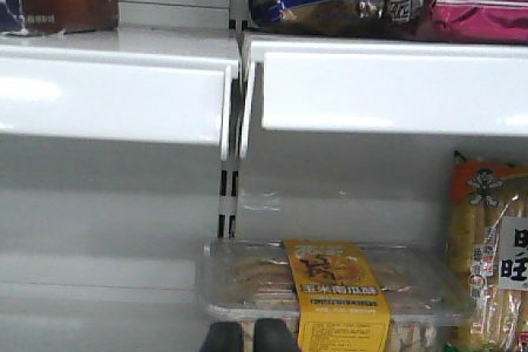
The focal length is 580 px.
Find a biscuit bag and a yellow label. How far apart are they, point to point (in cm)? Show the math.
Biscuit bag: pixel (507, 243), depth ≈ 55.2 cm
Yellow label: pixel (345, 316), depth ≈ 46.9 cm
Difference across the image ≈ 17.6 cm
Depth difference = 55.2 − 46.9 = 8.3 cm
Distance = √(difference across the image² + depth difference²) = √(17.6² + 8.3²) = 19.5 cm
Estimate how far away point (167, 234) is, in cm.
61.3
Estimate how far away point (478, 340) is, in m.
0.556
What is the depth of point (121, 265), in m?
0.625
